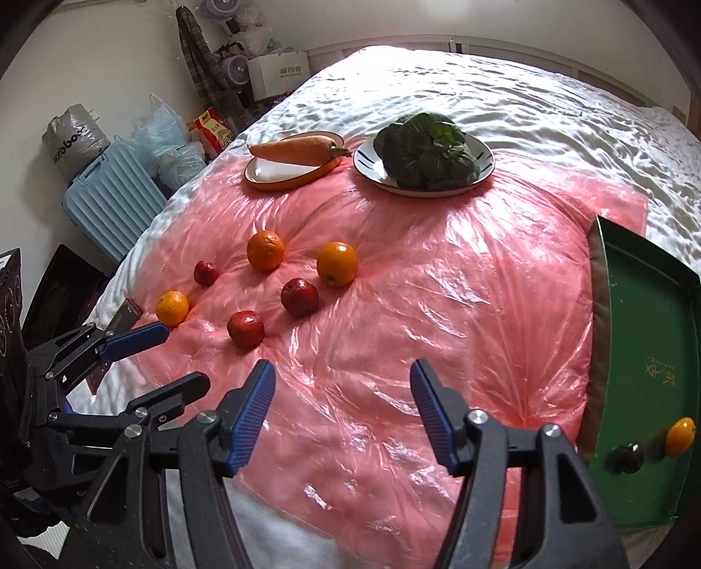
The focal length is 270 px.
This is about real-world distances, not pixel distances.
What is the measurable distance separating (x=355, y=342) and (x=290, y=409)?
0.233ft

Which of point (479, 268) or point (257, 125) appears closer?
point (479, 268)

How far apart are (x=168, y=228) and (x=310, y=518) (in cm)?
44.4

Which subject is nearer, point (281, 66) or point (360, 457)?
point (360, 457)

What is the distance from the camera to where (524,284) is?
18.7 cm

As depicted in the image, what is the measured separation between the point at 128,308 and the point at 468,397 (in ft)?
1.532

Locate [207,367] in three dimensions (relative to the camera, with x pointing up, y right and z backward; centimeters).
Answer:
(-6.9, -12.7, -22.3)

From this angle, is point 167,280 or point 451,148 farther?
point 167,280

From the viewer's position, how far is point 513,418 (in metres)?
0.146

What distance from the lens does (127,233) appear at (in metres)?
1.063

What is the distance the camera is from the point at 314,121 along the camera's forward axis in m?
0.488

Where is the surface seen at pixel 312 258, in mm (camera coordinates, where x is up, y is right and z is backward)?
(37, -32, -283)

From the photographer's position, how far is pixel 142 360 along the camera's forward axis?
25.2 cm

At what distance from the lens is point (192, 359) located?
236 millimetres

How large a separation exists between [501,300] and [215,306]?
0.276 meters

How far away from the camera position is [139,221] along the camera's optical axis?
1.106m

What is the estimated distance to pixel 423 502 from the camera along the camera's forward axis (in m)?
0.124
